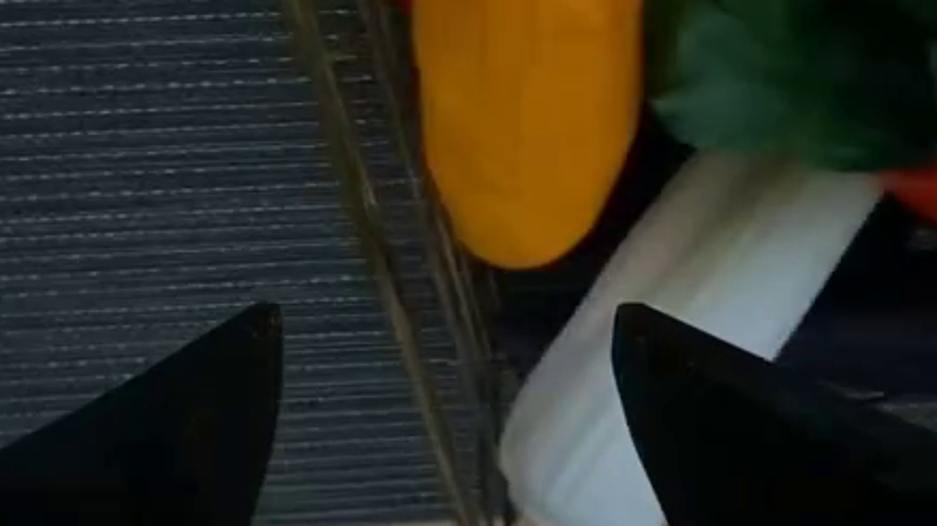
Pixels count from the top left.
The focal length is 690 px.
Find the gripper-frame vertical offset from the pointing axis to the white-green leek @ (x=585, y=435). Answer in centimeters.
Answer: 5.0 cm down
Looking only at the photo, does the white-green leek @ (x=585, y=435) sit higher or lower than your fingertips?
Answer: lower
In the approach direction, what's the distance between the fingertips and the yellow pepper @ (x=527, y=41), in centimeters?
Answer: approx. 4.5 cm
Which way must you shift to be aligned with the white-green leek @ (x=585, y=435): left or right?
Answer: right
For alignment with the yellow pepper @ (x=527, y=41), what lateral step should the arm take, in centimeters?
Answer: 1.7 cm to the right
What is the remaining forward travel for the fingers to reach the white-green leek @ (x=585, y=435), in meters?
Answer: approx. 0.041 m
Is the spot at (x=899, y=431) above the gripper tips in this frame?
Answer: no
